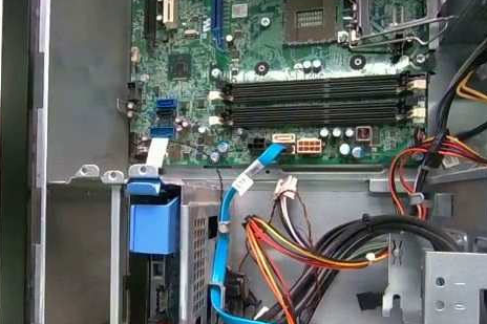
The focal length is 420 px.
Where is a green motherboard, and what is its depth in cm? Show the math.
Location: (245, 62)
Opposite edges: (131, 52), (428, 52)
Size in the image = 428 − 131 = 297 px
Actual size ≈ 24.2 cm
Depth = focal length × actual size / size in the image = 420 × 24.2 / 297 = 34.2 cm
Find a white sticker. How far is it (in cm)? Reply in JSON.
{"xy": [159, 144], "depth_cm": 31.3}
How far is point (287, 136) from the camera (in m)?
0.333
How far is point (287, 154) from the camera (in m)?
0.337
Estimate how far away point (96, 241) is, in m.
0.334
